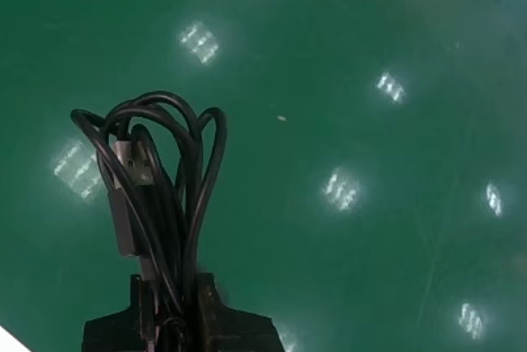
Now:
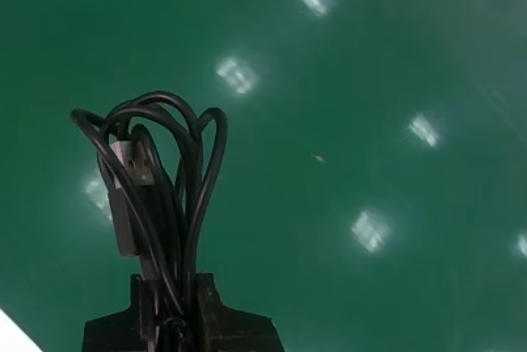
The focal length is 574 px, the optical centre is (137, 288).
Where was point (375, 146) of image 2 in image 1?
[336, 101]
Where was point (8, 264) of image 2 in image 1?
out of view
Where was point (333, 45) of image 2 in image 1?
out of view
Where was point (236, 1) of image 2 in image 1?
out of view
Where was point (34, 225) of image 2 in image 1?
out of view
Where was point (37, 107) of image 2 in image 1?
out of view
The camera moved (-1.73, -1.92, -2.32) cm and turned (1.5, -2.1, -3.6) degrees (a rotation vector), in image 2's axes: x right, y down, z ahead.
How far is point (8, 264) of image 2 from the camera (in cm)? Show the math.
Match in image 1: out of view, so can't triangulate
Depth by eye ≈ 50.9 cm
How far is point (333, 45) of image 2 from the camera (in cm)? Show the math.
Match in image 1: out of view, so can't triangulate
Depth by eye ≈ 85.9 cm
